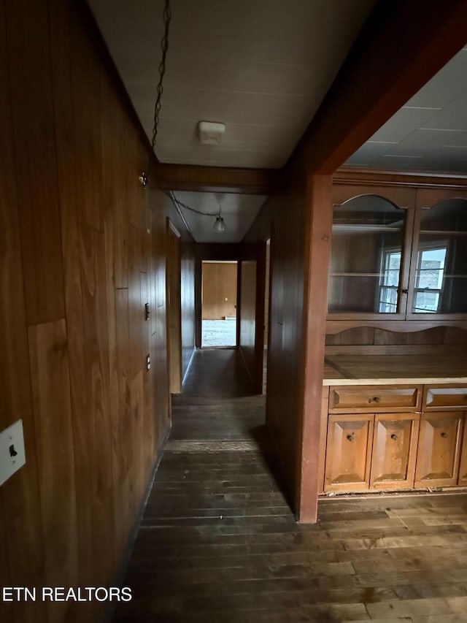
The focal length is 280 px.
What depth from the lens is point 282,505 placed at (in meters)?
1.87

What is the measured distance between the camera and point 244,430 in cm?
278

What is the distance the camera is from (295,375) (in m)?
1.83

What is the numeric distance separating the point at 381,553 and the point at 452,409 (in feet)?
3.33

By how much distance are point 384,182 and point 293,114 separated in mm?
814

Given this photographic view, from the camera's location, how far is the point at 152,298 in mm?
2029

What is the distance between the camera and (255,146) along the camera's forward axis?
1.73 m

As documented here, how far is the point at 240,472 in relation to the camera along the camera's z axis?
86.0 inches

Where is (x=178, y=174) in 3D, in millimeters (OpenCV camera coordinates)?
(-410, -1015, 2064)

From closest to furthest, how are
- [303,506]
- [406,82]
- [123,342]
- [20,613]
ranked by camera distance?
[20,613], [406,82], [123,342], [303,506]

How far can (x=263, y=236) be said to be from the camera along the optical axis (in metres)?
3.17

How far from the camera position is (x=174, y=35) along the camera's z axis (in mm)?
969

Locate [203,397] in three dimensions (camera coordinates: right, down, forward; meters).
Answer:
(-0.38, 1.09, 3.53)

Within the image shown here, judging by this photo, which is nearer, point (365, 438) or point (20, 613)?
point (20, 613)

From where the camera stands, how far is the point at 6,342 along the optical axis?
63cm

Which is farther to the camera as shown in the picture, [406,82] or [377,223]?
[377,223]

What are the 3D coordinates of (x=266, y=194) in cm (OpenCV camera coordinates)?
(27, -96, 229)

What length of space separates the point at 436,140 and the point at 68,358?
7.18 ft

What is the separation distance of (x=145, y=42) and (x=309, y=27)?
1.90 ft

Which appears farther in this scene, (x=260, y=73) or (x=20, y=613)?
(x=260, y=73)

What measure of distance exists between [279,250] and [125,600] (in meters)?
2.31

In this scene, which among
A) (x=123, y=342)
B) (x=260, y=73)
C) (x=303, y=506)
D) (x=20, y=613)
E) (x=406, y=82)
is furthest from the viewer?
(x=303, y=506)

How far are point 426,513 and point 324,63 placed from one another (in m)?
2.58
